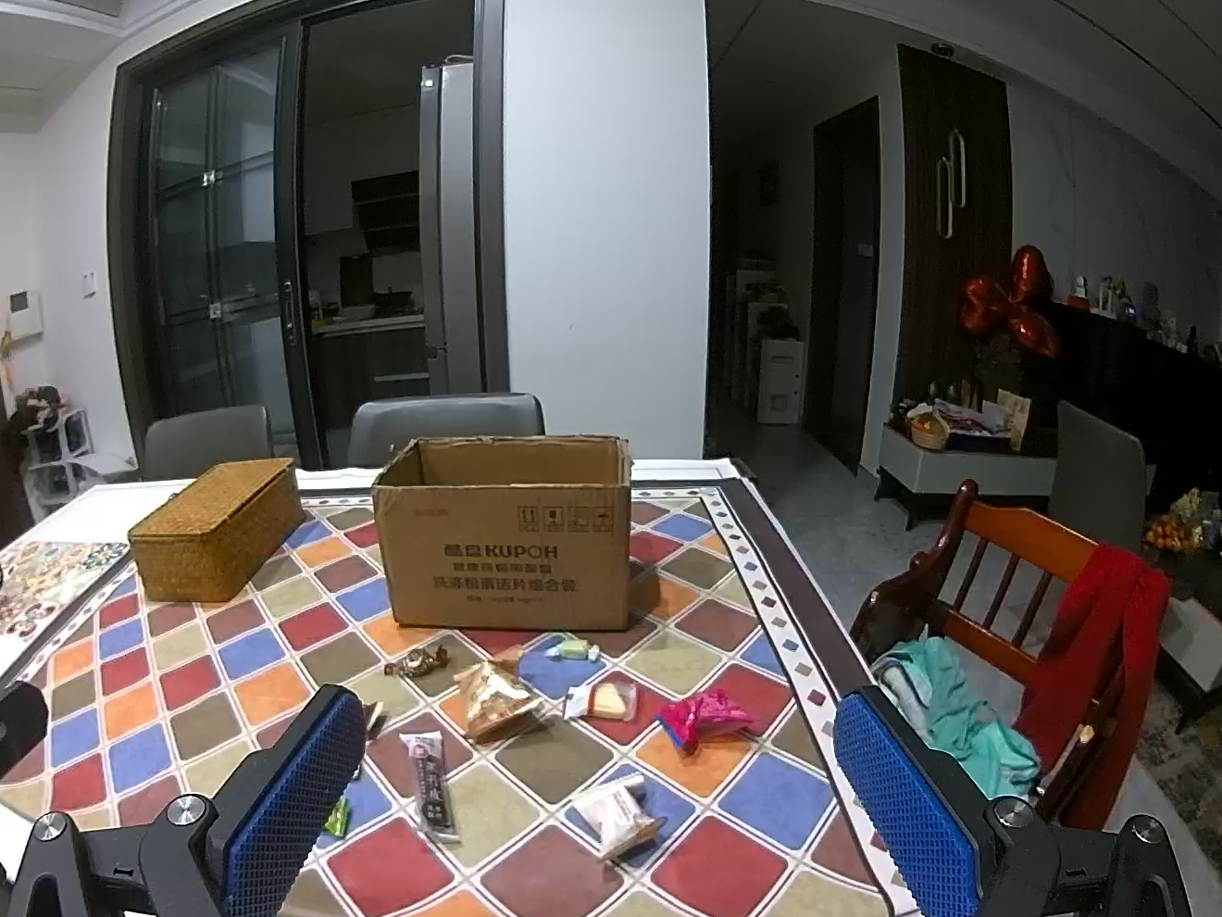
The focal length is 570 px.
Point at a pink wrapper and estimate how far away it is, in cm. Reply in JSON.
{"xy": [707, 714], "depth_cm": 39.0}
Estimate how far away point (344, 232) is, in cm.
332.3
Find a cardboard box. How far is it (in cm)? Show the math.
Location: (496, 530)
Opposite edges: (379, 533), (629, 533)
Size in pixels = 629 − 379 = 250 px
True size ≈ 22.2 cm
Depth = focal length × true size ÷ size in pixels = 570 × 22.2 ÷ 250 = 50.6 cm
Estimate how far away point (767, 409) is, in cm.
367.0
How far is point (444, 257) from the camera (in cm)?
166.2
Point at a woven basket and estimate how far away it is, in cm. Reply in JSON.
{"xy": [198, 546], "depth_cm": 52.9}
